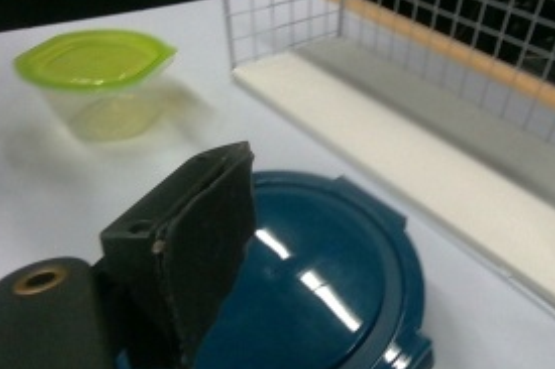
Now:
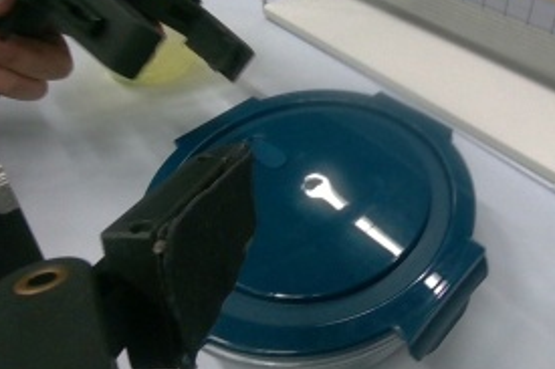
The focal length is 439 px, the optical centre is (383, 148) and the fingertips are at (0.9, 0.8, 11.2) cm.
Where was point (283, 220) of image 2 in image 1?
[247, 292]
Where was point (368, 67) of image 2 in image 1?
[329, 139]
